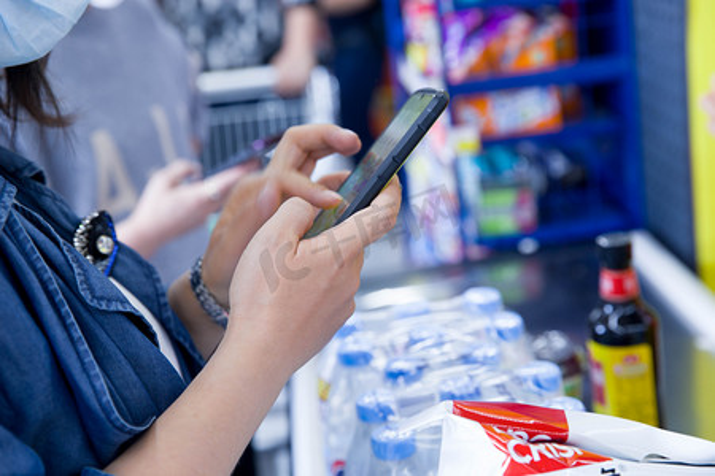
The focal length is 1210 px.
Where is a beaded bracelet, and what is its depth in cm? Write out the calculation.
Pixel: (207, 295)
Opposite edges: (191, 267), (224, 327)
Span in pixels = √((224 − 191)² + (327 − 267)²) = 68 px
True span ≈ 5.5 cm
Distance from the camera = focal length × true span ÷ span in pixels = 1210 × 5.5 ÷ 68 = 97.9 cm
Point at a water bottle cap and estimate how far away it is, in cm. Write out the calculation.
Pixel: (391, 445)
Opposite edges: (371, 440), (413, 449)
Span in pixels = √((413 − 371)² + (449 − 440)²) = 43 px
True span ≈ 3.1 cm
Distance from the camera = focal length × true span ÷ span in pixels = 1210 × 3.1 ÷ 43 = 87.2 cm
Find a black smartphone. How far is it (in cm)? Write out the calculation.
Pixel: (385, 156)
Opposite edges: (309, 237), (440, 91)
Span in pixels = √((440 − 309)² + (237 − 91)²) = 196 px
True span ≈ 13.8 cm
Distance from the camera = focal length × true span ÷ span in pixels = 1210 × 13.8 ÷ 196 = 85.2 cm
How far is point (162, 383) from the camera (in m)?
0.81
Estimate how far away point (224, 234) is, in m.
0.97
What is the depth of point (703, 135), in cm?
120.4
